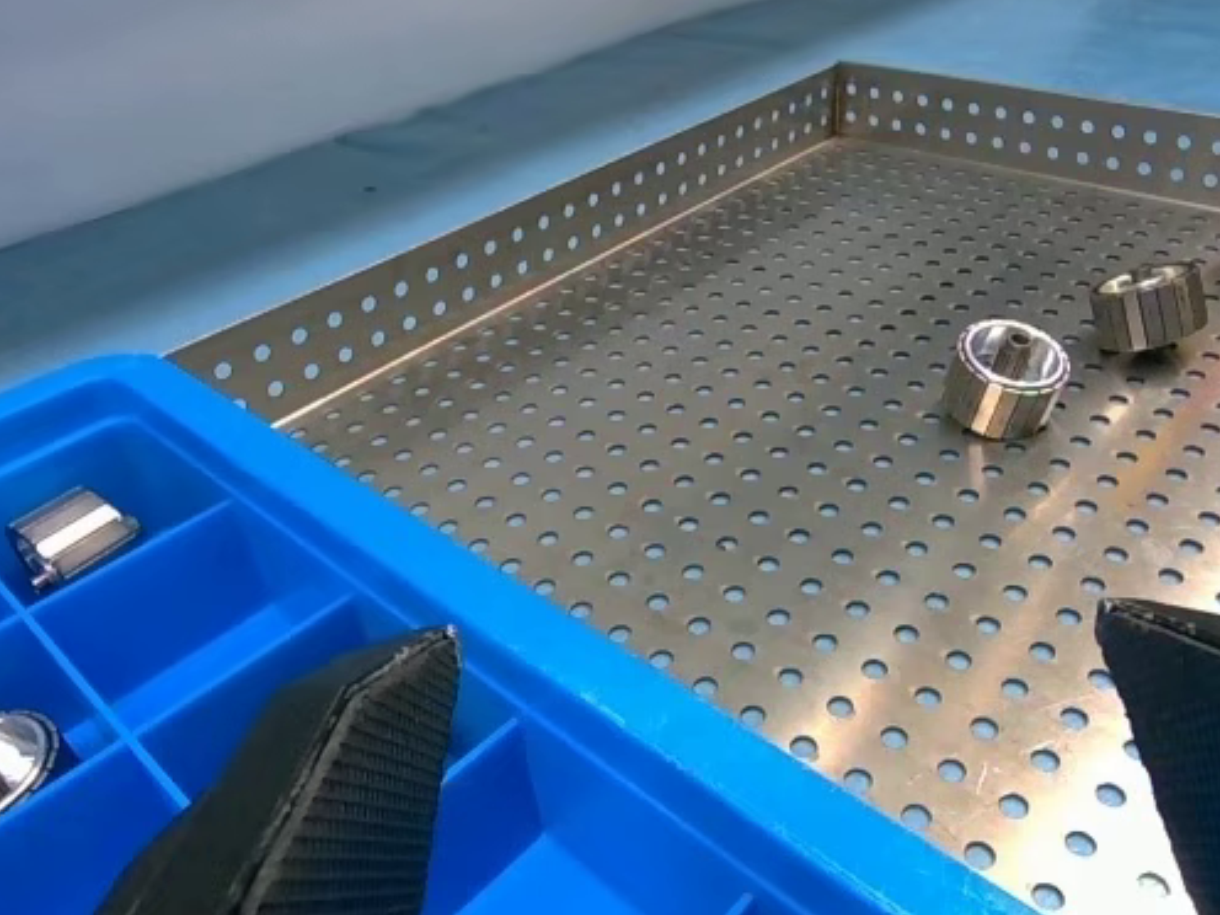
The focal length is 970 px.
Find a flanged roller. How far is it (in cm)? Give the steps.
Position in the image: (1009, 372)
Endpoints: (952, 360), (1053, 400)
Size in the image = √((1053 - 952)² + (400 - 360)²) = 109 px
Real size ≈ 3.3 cm
Distance = focal length × real size / size in the image = 970 × 3.3 / 109 = 29.4 cm
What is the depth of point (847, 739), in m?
0.221
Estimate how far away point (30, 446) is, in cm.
25.6
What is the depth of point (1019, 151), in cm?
48.9
